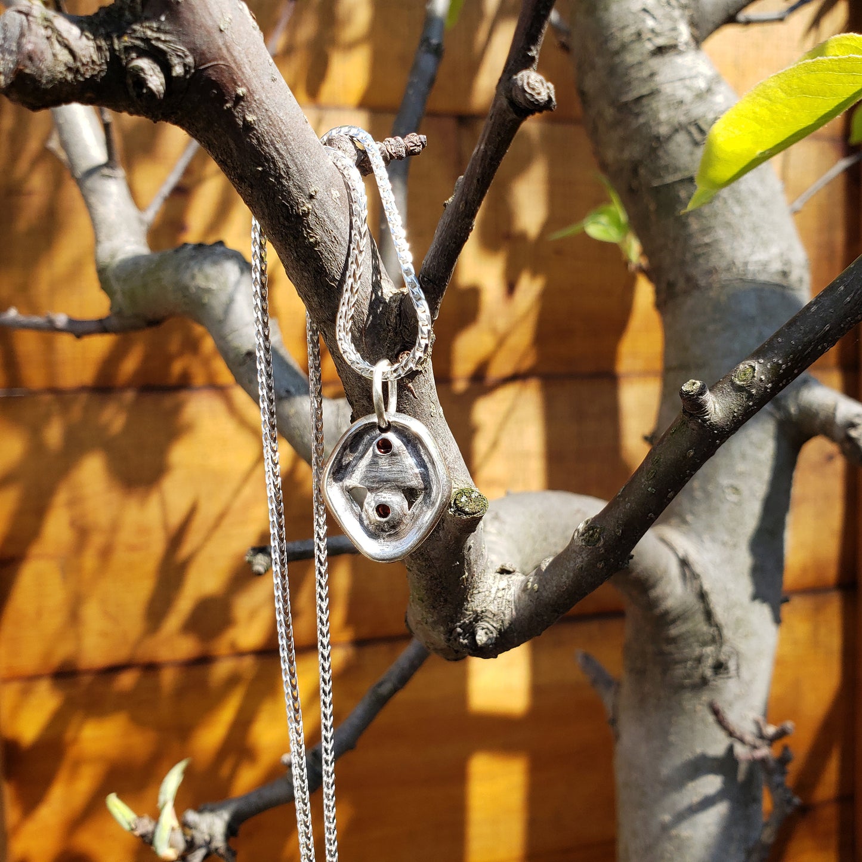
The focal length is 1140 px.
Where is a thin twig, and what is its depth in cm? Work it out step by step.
Position in the image: (296, 552)
Opposite edges: (246, 560), (352, 543)
Size in the image = sqrt((352 - 246)**2 + (560 - 543)**2) = 107 px
Physical size ~ 2.1 cm
Distance from the camera = focal length * physical size / size in the image = 1140 * 2.1 / 107 = 22.4 cm
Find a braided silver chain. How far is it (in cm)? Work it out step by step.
Position in the image: (358, 255)
Opposite edges: (354, 126), (393, 379)
Size in the image = sqrt((393 - 354)**2 + (379 - 126)**2) = 256 px
Physical size ~ 3.8 cm
Distance from the camera = focal length * physical size / size in the image = 1140 * 3.8 / 256 = 16.9 cm
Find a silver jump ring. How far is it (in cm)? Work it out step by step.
Position in the image: (379, 395)
Opposite edges: (382, 360), (385, 430)
Size in the image = sqrt((385 - 382)**2 + (430 - 360)**2) = 70 px
Physical size ~ 1.1 cm
Distance from the camera = focal length * physical size / size in the image = 1140 * 1.1 / 70 = 17.9 cm
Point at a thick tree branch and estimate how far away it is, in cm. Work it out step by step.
Position in the image: (176, 281)
Opposite edges: (54, 110), (328, 441)
Size in the image = sqrt((328 - 54)**2 + (441 - 110)**2) = 430 px
Physical size ~ 8.8 cm
Distance from the camera = focal length * physical size / size in the image = 1140 * 8.8 / 430 = 23.3 cm
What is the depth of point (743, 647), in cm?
25.5
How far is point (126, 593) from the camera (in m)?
0.310
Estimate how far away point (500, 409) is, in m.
0.336
